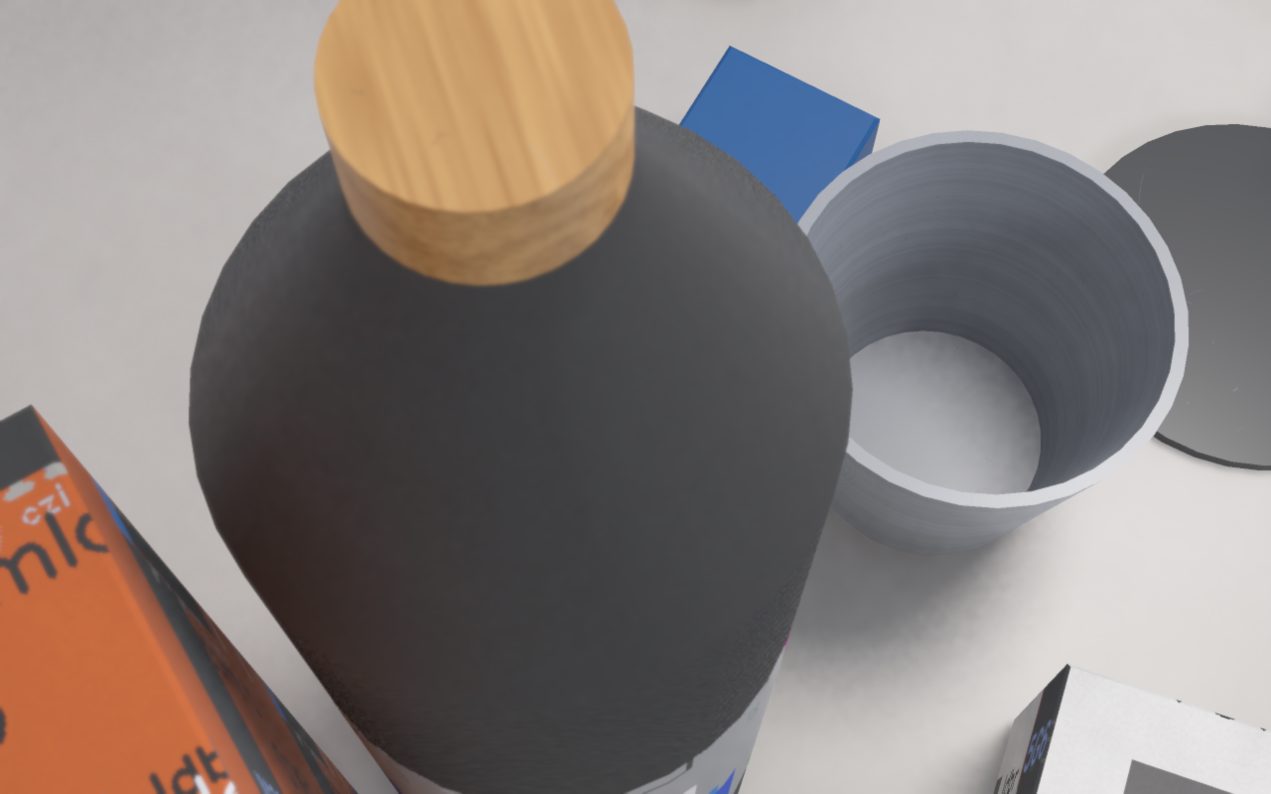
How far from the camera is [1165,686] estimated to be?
46.9 cm

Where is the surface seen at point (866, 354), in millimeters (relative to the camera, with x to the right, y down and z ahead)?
(61, -11, 497)

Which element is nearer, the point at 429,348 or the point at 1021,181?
the point at 429,348

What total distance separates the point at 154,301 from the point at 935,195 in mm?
212

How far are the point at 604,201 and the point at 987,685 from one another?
12.41 inches

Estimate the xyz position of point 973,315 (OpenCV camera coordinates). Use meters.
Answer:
(0.088, -0.021, 0.489)

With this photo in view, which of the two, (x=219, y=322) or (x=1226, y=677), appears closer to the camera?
(x=219, y=322)

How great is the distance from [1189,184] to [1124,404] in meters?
0.11

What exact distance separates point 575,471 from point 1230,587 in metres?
0.32

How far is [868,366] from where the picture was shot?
1.625ft

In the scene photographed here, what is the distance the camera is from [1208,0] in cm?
54.1

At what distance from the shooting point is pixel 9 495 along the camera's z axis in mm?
198

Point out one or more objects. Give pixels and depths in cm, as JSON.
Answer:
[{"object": "bottle", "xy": [522, 410], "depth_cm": 20.0}]

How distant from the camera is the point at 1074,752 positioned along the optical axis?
39.9 cm

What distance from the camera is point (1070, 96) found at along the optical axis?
0.53m

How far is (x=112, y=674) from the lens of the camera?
19.1 cm

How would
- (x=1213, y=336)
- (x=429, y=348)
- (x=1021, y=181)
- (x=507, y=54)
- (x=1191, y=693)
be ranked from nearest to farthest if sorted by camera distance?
(x=507, y=54)
(x=429, y=348)
(x=1021, y=181)
(x=1191, y=693)
(x=1213, y=336)

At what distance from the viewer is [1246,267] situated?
0.51 metres
